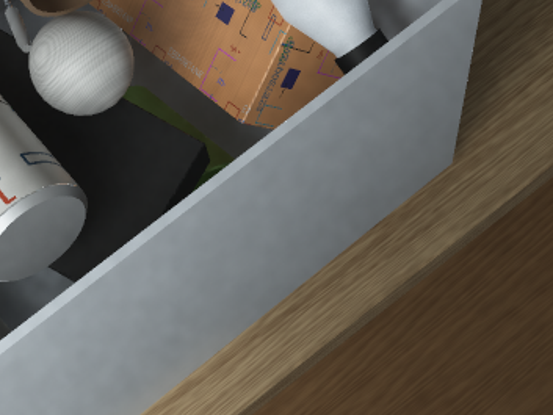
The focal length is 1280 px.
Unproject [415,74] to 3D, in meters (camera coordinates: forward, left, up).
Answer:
(0.675, -0.073, 0.070)

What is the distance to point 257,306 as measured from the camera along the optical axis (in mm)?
788

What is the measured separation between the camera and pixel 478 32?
88.2 centimetres

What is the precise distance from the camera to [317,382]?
1748 mm

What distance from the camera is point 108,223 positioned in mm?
706

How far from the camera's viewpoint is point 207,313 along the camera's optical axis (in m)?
0.73

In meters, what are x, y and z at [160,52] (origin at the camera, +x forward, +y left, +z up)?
(0.782, 0.071, 0.095)

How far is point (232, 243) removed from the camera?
0.68 meters

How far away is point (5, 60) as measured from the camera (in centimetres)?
72.4

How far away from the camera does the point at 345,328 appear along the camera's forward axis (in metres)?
0.81

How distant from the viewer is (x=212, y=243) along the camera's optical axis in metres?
0.66

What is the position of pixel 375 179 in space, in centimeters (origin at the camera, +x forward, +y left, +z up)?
(76.0, -5.8, 1.7)
